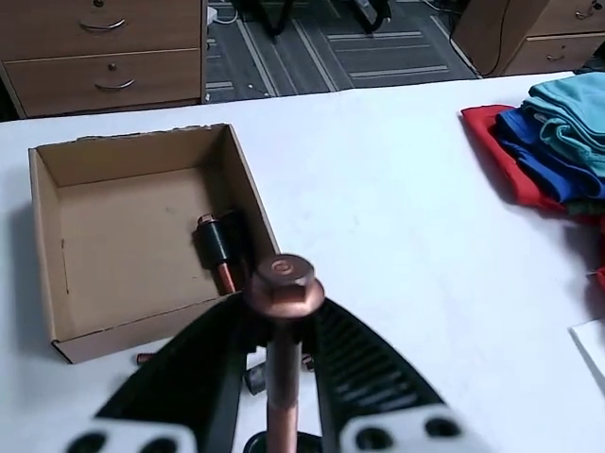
Question: how far away is the surface at (185, 32) from the camera in this shot
A: 1.140 metres
B: 2.290 metres
Answer: A

Question: So how far away from us is the surface at (153, 232) in this picture?
A: 0.126 metres
B: 0.353 metres
C: 0.211 metres
D: 0.076 metres
Answer: B

Question: Looking at this photo, would you say the surface at (21, 270) is nearer to the camera than the surface at (463, 430)?
A: Yes
B: No
Answer: B

Question: Depth check: which is nearer the camera, the surface at (354, 402) or the surface at (497, 174)?
A: the surface at (354, 402)
B: the surface at (497, 174)
Answer: A

Question: Is the surface at (176, 54) at less than 0.6 metres from the camera?
A: No
B: Yes
Answer: A

